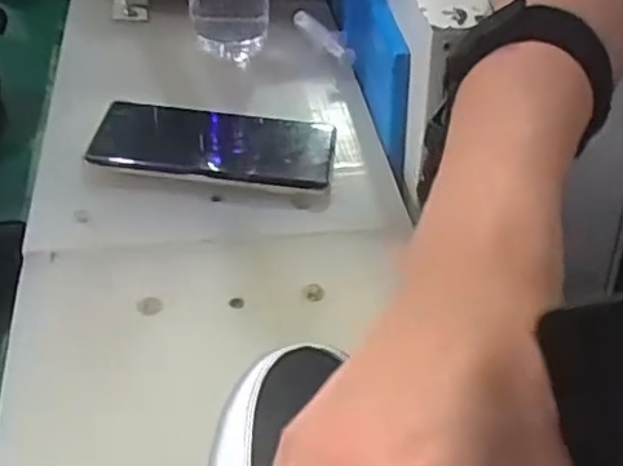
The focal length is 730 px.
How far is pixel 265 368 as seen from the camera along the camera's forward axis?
319 mm

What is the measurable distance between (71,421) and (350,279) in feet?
0.555

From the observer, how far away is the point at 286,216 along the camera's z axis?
46.4 cm

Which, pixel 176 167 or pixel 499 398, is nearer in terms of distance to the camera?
pixel 499 398

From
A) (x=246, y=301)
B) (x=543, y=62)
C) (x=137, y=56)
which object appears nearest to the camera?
(x=543, y=62)

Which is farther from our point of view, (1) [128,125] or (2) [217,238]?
(1) [128,125]

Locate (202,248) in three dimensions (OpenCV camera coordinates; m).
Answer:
(-0.067, 0.009, 0.445)

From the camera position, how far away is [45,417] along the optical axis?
0.345 metres

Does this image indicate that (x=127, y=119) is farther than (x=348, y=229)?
Yes

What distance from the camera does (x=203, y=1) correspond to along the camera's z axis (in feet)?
1.922

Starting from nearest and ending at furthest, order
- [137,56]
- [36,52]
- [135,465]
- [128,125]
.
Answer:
[135,465] < [128,125] < [137,56] < [36,52]

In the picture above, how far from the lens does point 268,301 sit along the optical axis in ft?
1.347

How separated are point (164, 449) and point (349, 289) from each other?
0.137m

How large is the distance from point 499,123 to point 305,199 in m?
0.213

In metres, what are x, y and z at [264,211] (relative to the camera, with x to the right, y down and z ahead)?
(-0.030, -0.014, 0.464)

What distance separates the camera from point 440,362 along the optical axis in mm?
199

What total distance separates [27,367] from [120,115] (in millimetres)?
212

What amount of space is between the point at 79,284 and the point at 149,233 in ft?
0.203

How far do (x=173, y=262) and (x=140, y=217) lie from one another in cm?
4.6

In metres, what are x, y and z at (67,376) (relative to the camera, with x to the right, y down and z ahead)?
(-0.123, 0.072, 0.365)

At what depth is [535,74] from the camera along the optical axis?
273 millimetres

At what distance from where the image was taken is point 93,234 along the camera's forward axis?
447 mm

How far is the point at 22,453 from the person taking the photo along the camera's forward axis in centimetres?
32.8
